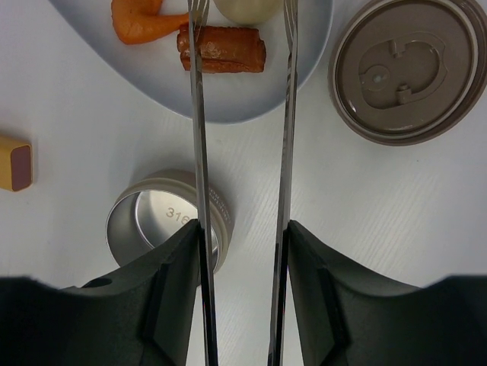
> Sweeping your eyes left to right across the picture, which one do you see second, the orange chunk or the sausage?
the sausage
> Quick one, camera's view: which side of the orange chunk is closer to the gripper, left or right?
right
